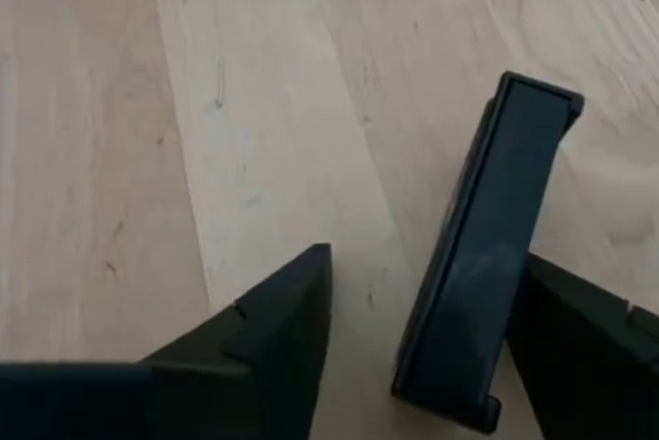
> For a straight-on approach to the flat black block at pixel column 491, row 262, what lateral and vertical repositioning does the gripper need first? Use centimeters.
right by 1.0 cm, then up by 1.5 cm
> What is the distance between the camera and the flat black block at pixel column 491, row 262? Use centimeters.
8.0 cm
